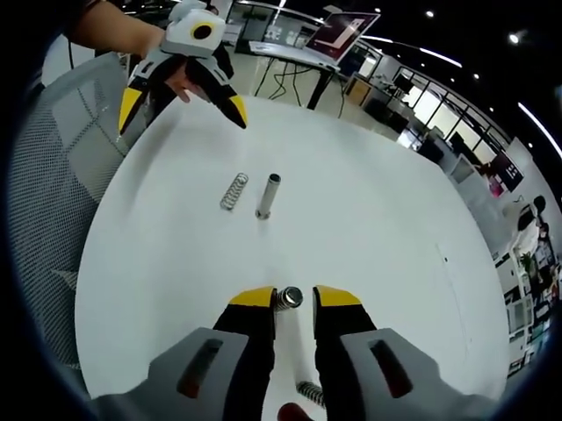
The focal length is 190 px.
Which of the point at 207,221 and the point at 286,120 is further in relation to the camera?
the point at 286,120

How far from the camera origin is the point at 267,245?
18.9 centimetres

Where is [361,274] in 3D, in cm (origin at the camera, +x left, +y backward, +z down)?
(-8.7, -20.0, 7.8)

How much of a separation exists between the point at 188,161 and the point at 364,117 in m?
4.427

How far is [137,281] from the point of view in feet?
0.384

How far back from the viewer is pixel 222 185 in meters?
0.219

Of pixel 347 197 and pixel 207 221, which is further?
pixel 347 197

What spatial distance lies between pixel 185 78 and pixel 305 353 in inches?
14.77

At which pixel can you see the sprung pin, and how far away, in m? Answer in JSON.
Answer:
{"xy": [287, 299], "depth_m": 0.107}

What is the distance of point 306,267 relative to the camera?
0.185 meters

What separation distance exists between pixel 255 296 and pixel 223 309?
6.9cm

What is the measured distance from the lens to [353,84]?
3817mm

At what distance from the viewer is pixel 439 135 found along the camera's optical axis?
10.460 feet

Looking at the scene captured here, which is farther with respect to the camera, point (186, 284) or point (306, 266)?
point (306, 266)

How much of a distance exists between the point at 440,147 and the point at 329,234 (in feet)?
15.451

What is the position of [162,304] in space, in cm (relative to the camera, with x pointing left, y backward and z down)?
(10.6, -11.6, 8.2)

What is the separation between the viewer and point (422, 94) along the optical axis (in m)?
3.511

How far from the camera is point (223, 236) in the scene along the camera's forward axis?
17.8cm
